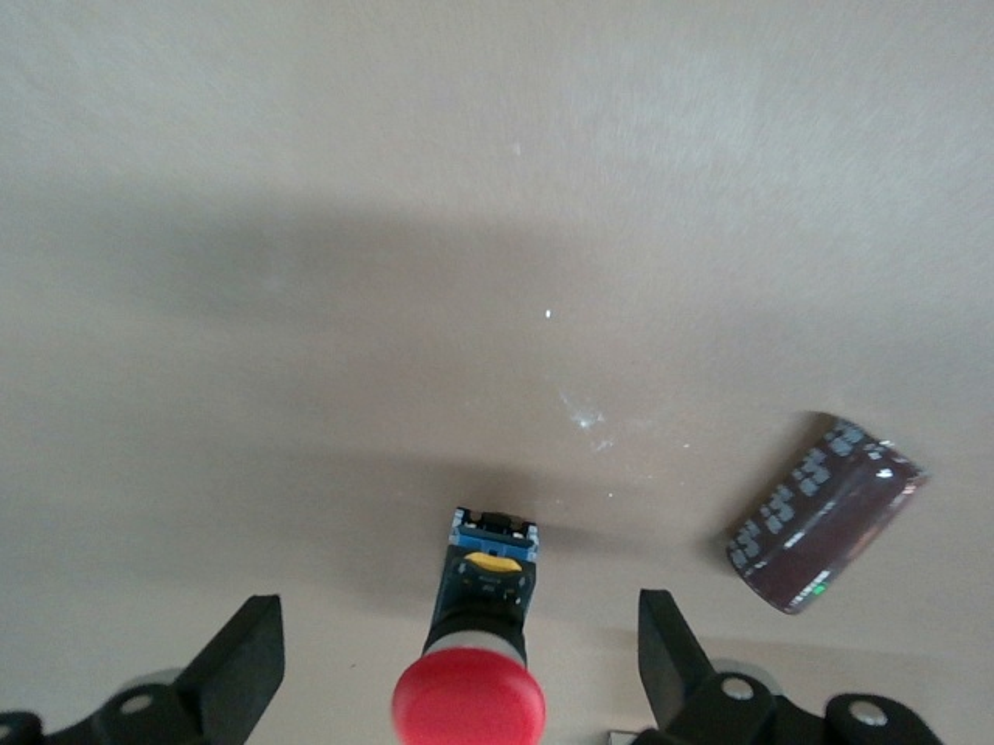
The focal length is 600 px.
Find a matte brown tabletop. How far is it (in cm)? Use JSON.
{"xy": [497, 233], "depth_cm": 18.6}
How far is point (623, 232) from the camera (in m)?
0.184
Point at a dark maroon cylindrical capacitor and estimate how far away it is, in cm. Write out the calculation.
Location: (822, 514)
Opposite edges: (754, 589), (888, 442)
Size in pixels = √((888 − 754)² + (589 − 442)²) = 199 px
Physical size ≈ 6.1 cm
Distance = focal length × physical size ÷ size in pixels = 600 × 6.1 ÷ 199 = 18.4 cm
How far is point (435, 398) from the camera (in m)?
0.202
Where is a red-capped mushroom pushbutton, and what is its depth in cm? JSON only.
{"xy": [472, 683], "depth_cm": 14.6}
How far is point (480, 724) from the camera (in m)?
0.148
